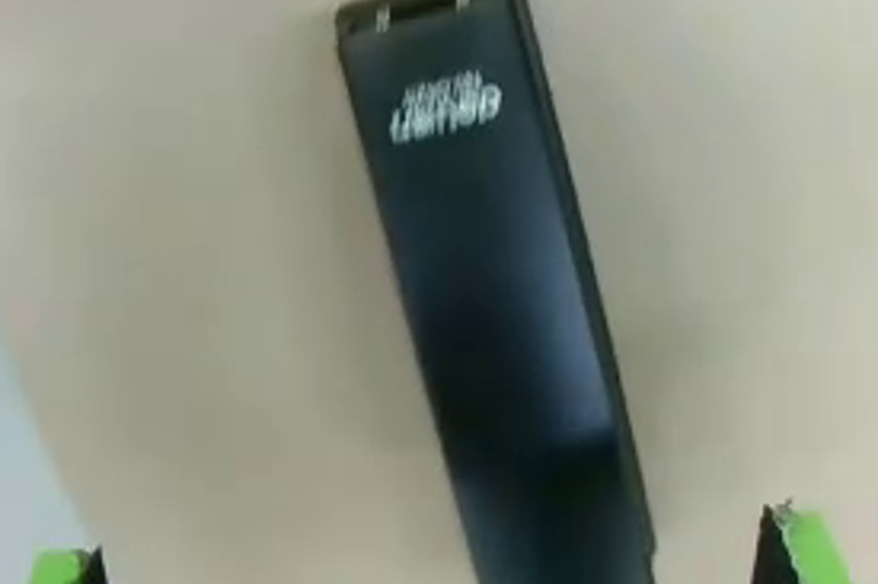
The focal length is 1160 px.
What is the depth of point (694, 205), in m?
0.21
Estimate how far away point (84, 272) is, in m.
0.22
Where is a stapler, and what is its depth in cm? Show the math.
Pixel: (496, 343)
Opposite edges: (418, 363), (603, 315)
Apparent size = sqrt((603 - 418)^2 + (363 - 315)^2) = 191 px
Real size ≈ 2.9 cm
Depth = focal length * real size / apparent size = 1160 * 2.9 / 191 = 17.6 cm
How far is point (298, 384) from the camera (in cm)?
22.5
